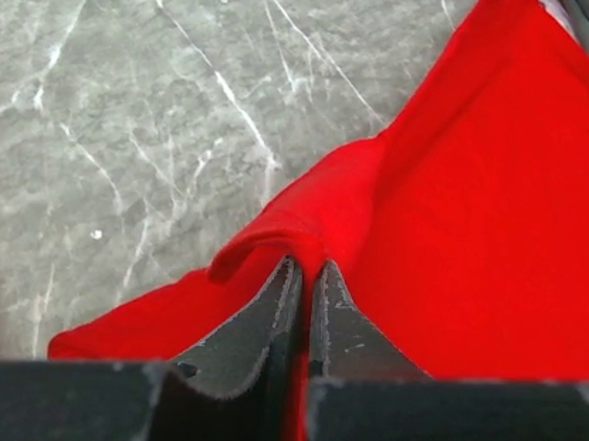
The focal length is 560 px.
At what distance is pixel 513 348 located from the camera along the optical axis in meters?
0.441

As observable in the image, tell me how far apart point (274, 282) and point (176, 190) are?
31.9 cm

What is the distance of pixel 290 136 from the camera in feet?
1.550

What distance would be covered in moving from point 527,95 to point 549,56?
58 mm

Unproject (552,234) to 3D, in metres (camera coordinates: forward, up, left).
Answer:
(0.493, -0.013, -0.237)

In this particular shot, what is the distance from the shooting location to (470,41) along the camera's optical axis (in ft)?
1.756

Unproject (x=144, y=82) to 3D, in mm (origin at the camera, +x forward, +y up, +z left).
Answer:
(458, 112, 122)

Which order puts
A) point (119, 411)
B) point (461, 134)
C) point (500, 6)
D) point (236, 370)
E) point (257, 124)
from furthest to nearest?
point (500, 6) → point (461, 134) → point (257, 124) → point (236, 370) → point (119, 411)

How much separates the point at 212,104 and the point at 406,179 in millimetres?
176

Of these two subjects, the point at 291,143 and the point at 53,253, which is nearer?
the point at 53,253

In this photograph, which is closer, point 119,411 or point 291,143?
point 119,411

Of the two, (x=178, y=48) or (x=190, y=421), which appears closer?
(x=190, y=421)

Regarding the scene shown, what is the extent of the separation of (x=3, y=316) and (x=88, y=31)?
23.8cm

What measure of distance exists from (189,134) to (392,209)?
176mm

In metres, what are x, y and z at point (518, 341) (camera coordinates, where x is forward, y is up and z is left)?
(0.445, -0.099, -0.184)

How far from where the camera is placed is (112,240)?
1.322 ft

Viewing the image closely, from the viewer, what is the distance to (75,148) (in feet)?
1.387

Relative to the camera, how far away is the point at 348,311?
0.104 metres

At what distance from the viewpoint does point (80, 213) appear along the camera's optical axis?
40.4cm

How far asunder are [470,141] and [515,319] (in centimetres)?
16.8

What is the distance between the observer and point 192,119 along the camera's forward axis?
45.5 centimetres

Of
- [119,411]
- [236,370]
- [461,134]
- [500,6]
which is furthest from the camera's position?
[500,6]

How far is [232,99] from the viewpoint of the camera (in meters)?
0.472
